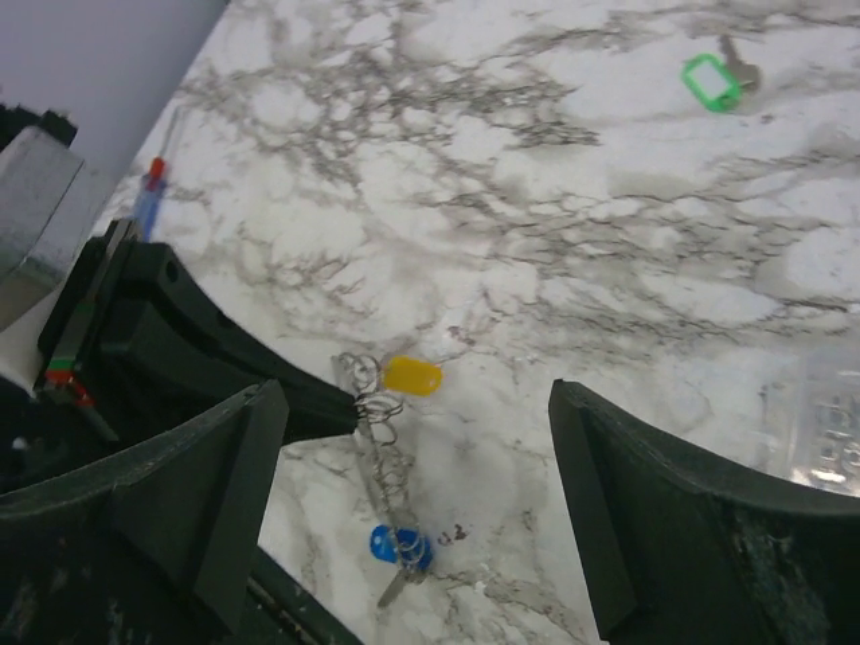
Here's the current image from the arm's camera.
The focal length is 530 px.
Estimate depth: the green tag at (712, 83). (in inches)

Looks like 13.9 inches.

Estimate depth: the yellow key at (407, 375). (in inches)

Looks like 14.7 inches.

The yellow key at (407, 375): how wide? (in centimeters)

The yellow key at (407, 375): about 2.4 centimeters.

